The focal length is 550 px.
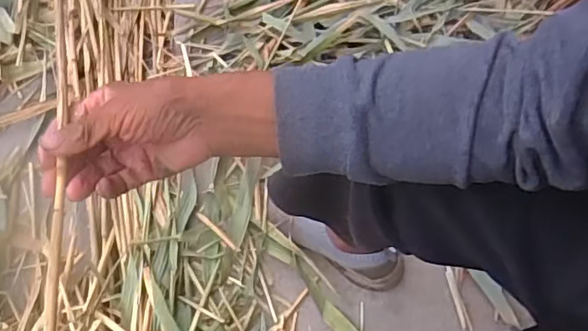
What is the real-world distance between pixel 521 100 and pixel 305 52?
0.662 metres

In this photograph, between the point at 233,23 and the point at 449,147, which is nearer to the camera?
the point at 449,147

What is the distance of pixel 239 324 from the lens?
827 mm

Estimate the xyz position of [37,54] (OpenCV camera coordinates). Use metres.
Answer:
(-0.522, -0.226, 1.062)

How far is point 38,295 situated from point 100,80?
41.6cm

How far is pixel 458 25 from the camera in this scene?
3.527 ft

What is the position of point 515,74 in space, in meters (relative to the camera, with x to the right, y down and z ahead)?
(0.143, -0.059, 0.392)

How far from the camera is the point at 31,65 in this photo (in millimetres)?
1056

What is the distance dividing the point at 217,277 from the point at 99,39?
52.9cm

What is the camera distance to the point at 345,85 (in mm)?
399

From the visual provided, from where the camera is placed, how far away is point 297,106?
15.68 inches

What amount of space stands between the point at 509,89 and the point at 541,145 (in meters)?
0.043

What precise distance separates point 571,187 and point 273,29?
0.705m

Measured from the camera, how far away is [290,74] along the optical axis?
15.96 inches

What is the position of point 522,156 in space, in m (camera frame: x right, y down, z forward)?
(0.149, -0.005, 0.395)

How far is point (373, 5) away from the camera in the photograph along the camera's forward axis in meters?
1.041

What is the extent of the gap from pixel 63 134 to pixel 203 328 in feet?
1.691

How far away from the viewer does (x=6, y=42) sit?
104.7cm

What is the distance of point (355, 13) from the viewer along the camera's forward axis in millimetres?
1019
